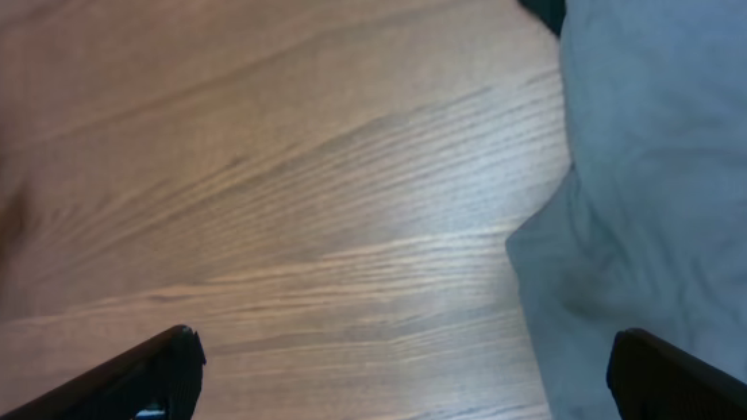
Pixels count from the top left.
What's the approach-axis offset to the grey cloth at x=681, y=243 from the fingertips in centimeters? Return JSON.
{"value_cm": 20.7}

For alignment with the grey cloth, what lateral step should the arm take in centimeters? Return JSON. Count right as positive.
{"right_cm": 20.4}

